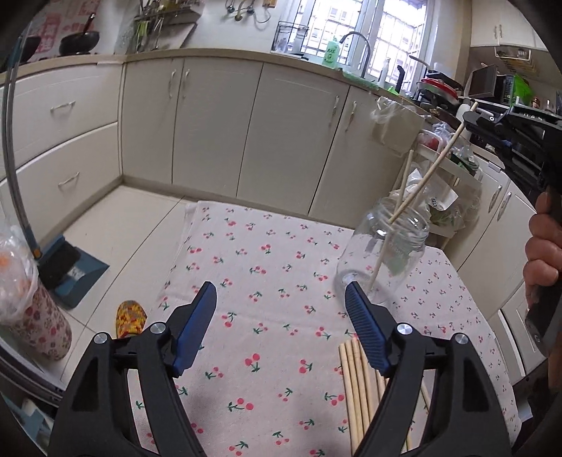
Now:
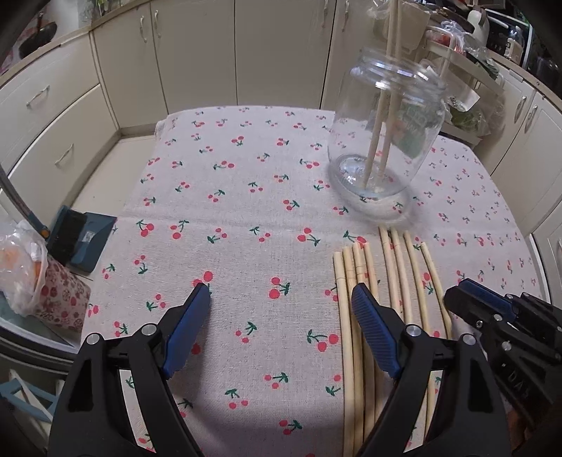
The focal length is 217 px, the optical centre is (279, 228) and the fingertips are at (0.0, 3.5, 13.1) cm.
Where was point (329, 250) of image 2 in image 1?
[336, 342]
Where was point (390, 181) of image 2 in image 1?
[376, 291]
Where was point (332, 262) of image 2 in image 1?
[338, 350]
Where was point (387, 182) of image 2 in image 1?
[374, 292]
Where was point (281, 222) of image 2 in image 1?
[304, 322]
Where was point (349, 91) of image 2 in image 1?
[359, 228]
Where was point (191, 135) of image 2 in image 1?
[226, 234]
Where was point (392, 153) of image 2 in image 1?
[381, 269]
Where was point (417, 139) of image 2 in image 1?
[402, 261]
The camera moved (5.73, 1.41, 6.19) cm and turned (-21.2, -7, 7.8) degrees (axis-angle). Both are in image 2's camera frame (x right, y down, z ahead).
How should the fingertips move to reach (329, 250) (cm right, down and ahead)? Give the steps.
In image 1: (336, 342)
Lens distortion: too large to triangulate
Depth by eye ≈ 14.7 cm
Right of the camera = (x - centre x) · depth / focal length = (329 - 279) · 14.7 / 217 = 3.4 cm
Down from the camera = (y - centre y) · depth / focal length = (250 - 228) · 14.7 / 217 = 1.5 cm
Offset = (right, down, depth) - fingertips = (3.4, 1.5, 14.7) - (0.0, 3.5, 13.1) = (3.4, -2.0, 1.6) cm
Between the fingers? no
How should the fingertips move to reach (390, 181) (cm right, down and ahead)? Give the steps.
In image 1: (376, 291)
Lens distortion: too large to triangulate
Depth by eye ≈ 15.9 cm
Right of the camera ≈ 9.1 cm
Down from the camera ≈ -3.9 cm
Offset = (right, down, depth) - fingertips = (9.1, -3.9, 15.9) - (0.0, 3.5, 13.1) = (9.1, -7.4, 2.8) cm
Between the fingers? no
